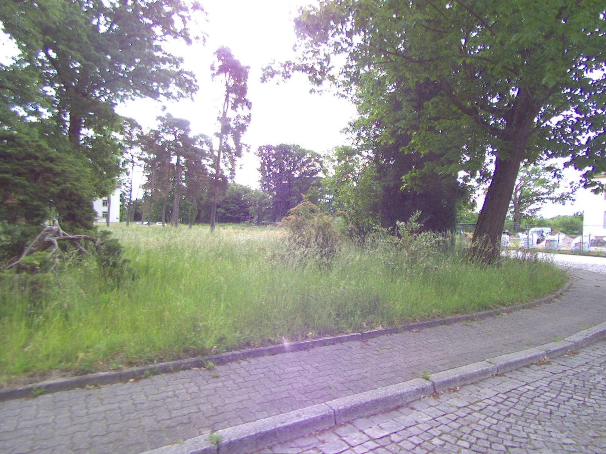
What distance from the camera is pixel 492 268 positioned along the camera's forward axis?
362 inches

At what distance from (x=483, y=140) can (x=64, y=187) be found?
442 inches

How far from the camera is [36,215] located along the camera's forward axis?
331 inches

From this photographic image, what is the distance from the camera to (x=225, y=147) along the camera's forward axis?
3972cm

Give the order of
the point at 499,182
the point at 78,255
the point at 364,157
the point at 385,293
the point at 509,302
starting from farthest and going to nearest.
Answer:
the point at 364,157 > the point at 499,182 > the point at 78,255 > the point at 509,302 > the point at 385,293

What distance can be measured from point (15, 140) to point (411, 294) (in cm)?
977

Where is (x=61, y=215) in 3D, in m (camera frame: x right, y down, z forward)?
(-6.23, -0.29, 9.30)

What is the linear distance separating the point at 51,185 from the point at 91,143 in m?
24.3

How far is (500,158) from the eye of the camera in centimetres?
1162

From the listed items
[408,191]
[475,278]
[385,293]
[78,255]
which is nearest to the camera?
[385,293]

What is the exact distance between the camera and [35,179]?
8793 mm

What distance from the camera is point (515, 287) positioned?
8077 mm

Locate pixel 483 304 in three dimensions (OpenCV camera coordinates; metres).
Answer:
(3.20, 1.33, 6.82)

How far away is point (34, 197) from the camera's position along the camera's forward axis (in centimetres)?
840

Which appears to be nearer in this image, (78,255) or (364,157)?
(78,255)

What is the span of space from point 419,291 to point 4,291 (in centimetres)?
592

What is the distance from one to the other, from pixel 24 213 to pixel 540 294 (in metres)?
11.9

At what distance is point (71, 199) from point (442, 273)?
30.6 feet

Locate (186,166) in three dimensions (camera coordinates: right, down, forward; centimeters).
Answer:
(-1915, -956, 6057)

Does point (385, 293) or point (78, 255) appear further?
point (78, 255)

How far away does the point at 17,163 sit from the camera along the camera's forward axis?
8684 mm

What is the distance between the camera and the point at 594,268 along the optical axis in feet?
48.7
